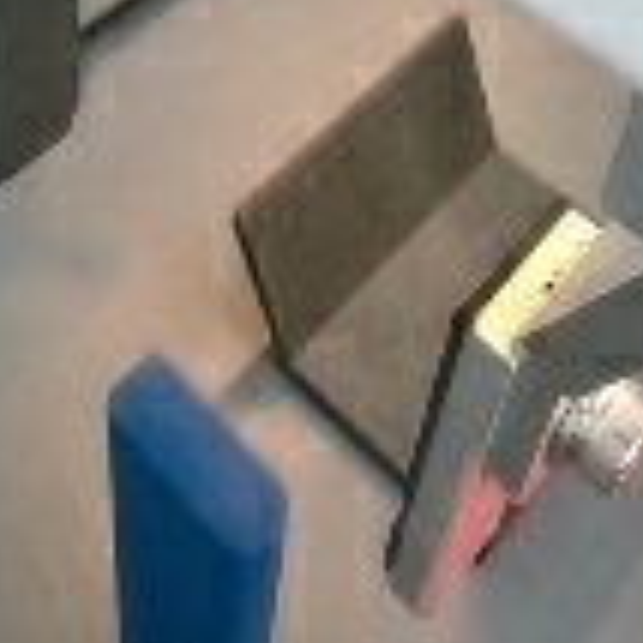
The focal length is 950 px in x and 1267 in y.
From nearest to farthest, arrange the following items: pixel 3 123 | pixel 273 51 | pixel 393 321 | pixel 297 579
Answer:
pixel 3 123, pixel 297 579, pixel 393 321, pixel 273 51

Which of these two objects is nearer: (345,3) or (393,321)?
(393,321)

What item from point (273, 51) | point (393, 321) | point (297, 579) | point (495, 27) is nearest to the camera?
point (297, 579)

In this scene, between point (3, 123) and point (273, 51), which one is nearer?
point (3, 123)

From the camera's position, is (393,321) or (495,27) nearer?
(393,321)

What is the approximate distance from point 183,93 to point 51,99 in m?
0.26

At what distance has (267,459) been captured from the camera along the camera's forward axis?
0.30m

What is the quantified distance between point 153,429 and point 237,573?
0.085 feet

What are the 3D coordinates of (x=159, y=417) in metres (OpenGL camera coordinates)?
(-0.030, -0.013, -0.176)

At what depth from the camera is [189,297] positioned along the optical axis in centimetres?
33.2

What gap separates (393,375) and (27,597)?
130mm

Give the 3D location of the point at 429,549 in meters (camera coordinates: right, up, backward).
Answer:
(0.014, -0.022, -0.123)

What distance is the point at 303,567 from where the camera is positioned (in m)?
0.28

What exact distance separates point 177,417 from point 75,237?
0.589 feet

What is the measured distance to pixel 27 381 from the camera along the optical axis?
11.90 inches

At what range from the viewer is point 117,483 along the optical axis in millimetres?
187

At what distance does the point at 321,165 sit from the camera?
0.32 m

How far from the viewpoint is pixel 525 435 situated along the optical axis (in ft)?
0.36

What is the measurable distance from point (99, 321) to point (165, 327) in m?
0.02

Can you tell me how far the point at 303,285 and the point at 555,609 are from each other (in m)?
0.11

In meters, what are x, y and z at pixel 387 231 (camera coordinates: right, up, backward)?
(0.022, 0.023, -0.344)

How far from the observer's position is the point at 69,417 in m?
0.30

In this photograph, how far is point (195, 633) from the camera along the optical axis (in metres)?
0.19
